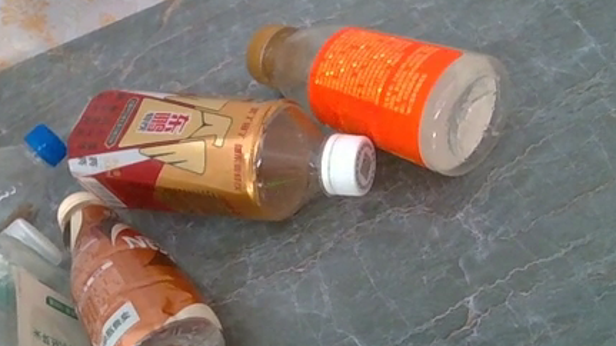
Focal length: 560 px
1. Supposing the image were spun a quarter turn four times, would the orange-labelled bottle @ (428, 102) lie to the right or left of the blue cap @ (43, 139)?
right
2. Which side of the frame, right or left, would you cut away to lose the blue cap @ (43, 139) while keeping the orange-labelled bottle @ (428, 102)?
left
